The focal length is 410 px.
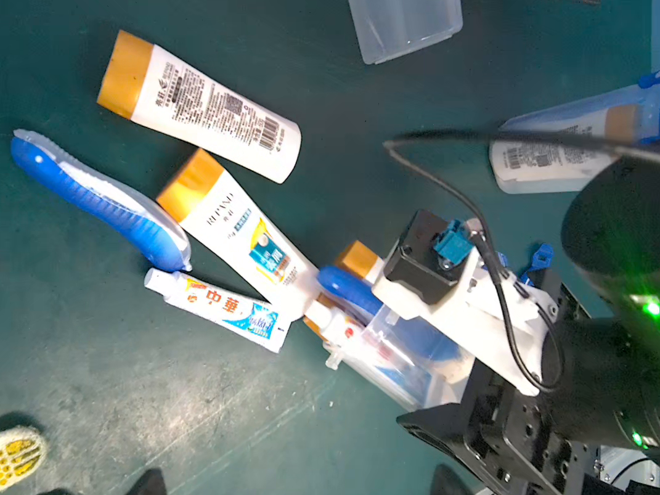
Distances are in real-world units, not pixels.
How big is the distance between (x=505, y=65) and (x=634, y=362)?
0.321 meters

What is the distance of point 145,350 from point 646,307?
0.241 metres

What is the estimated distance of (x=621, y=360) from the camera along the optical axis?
19.6cm

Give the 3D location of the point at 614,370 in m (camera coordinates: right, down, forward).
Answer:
(0.125, 0.051, 0.196)

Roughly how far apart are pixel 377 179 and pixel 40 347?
253 millimetres

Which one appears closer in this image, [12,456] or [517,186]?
[12,456]

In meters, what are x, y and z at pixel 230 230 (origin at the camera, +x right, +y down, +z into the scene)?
(-0.062, -0.009, 0.247)

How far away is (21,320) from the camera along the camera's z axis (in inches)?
8.13

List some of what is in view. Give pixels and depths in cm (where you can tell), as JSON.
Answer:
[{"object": "thin toothpaste tube", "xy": [219, 309], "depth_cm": 25.5}, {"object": "blue-and-white toothbrush", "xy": [97, 199], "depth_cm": 20.9}, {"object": "yellow cap", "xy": [125, 74], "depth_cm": 20.6}, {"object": "clear jar", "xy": [394, 356]}]

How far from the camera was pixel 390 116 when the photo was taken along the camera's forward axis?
343mm

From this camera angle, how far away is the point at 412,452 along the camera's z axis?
1.260 feet

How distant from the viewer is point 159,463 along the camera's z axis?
0.254 metres

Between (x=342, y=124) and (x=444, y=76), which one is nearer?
(x=342, y=124)

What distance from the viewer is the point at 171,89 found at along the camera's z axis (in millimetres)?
218

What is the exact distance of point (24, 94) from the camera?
200 millimetres

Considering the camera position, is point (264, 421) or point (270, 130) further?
point (264, 421)

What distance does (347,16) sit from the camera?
31.1cm

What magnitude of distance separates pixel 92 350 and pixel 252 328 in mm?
95
